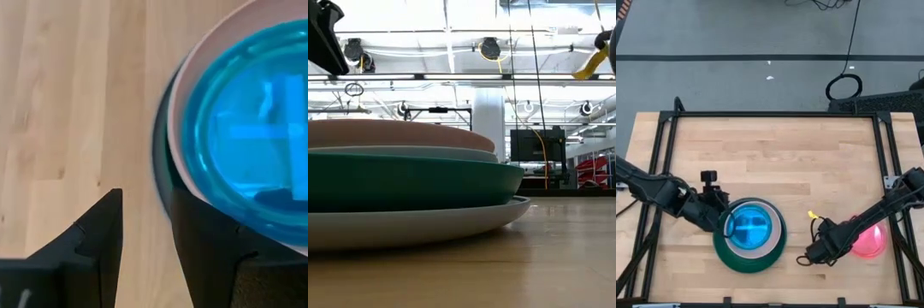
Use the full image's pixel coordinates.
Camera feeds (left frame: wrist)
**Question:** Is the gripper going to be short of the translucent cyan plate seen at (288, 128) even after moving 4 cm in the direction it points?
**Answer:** Yes.

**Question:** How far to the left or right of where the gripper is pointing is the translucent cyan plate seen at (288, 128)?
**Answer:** About 4.6 in to the right.

